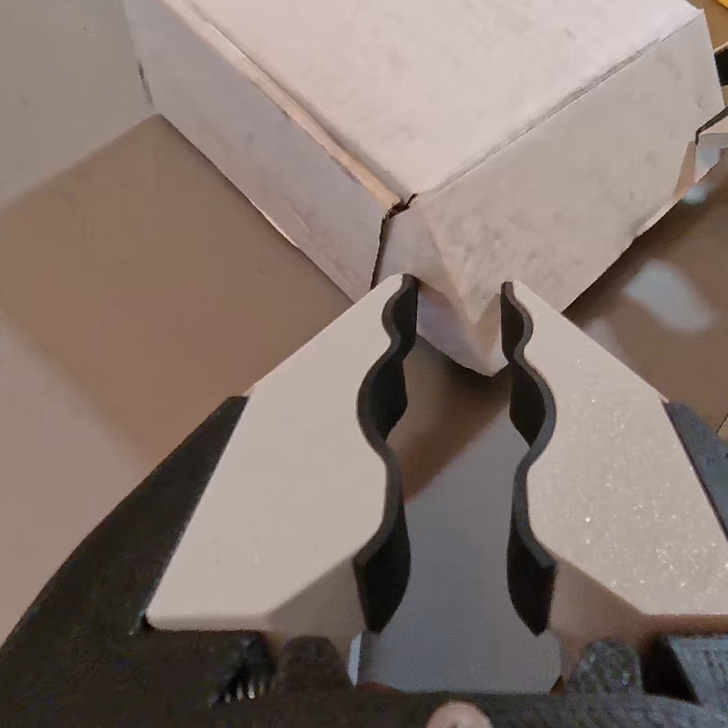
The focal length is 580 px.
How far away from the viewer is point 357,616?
0.236ft

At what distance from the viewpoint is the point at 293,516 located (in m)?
0.079

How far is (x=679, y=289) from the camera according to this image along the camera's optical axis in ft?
0.670

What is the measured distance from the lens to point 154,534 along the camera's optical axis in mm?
79

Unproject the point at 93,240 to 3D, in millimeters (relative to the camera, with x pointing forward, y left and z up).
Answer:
(187, 76, 37)

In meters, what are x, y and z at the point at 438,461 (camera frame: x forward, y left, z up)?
(0.168, -0.023, -0.028)

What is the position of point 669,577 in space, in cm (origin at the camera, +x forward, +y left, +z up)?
(6.3, -3.6, -2.5)

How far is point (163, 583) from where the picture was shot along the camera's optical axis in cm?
7.3

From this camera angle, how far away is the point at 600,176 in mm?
165

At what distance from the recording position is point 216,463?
0.089 m

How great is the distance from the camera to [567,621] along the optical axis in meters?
0.069

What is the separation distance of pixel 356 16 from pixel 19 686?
162 millimetres

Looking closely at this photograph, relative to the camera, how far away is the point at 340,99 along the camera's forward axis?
145 millimetres
